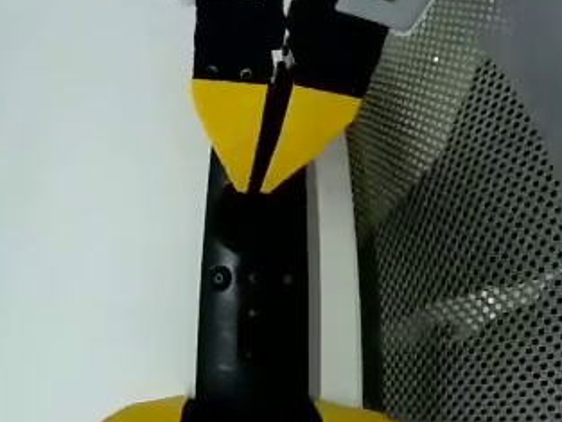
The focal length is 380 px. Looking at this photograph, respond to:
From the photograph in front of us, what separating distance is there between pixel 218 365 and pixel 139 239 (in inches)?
2.39

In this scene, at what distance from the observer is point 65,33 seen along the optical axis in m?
0.190

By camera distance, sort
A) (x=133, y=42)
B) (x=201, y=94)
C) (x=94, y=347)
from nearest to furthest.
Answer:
(x=201, y=94), (x=94, y=347), (x=133, y=42)

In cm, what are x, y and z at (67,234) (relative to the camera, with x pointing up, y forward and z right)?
(-1.0, 14.3, -9.0)

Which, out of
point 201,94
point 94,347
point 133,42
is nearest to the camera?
point 201,94

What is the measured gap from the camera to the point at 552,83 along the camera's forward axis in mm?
130

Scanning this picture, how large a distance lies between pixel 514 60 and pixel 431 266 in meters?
0.107

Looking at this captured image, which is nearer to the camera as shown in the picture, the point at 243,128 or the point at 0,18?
the point at 243,128

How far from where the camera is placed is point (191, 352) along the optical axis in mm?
130

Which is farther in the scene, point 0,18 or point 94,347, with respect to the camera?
point 0,18

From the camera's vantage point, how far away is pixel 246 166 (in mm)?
120

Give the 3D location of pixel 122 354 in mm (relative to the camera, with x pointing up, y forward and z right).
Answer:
(-54, 127, -59)

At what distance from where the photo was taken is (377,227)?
0.177 m

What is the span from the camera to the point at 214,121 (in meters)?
0.103

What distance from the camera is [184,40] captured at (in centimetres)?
18.8

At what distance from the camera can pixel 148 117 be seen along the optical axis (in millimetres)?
167

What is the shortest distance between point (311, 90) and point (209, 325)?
0.267ft

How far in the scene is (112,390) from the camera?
122mm

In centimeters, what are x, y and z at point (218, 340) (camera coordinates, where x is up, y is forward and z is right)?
(-4.3, 12.0, -2.0)

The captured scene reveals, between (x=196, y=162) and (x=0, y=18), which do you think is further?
(x=0, y=18)

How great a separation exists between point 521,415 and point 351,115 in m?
0.134

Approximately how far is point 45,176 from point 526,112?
0.729 ft

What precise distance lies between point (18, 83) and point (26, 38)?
0.043 meters
